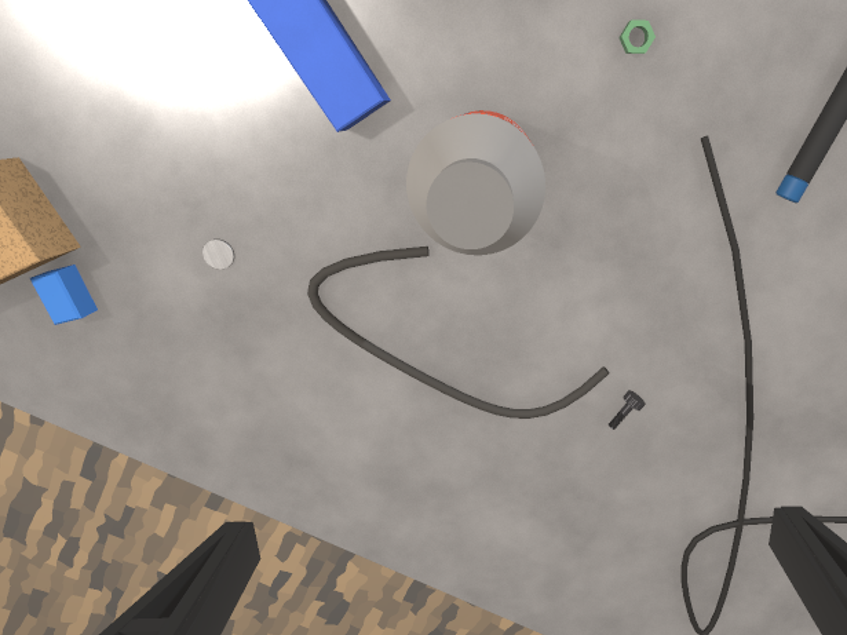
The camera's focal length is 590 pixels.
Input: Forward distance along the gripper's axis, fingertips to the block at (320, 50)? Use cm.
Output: 24.1
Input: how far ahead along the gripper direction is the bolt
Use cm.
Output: 25.4
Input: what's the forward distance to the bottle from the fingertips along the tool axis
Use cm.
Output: 11.0
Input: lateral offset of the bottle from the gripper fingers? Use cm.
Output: left by 1.2
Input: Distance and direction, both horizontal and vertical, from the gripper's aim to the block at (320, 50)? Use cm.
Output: left by 9.6, up by 10.2
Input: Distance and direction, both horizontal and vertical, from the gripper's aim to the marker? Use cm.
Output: right by 18.7, up by 8.0
